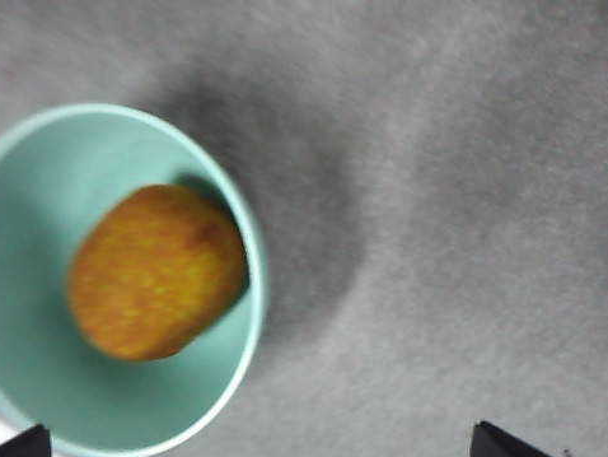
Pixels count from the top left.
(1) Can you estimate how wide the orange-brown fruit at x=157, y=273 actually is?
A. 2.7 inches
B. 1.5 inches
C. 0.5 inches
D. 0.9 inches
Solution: A
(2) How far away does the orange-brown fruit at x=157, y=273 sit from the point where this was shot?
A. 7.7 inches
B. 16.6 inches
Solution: A
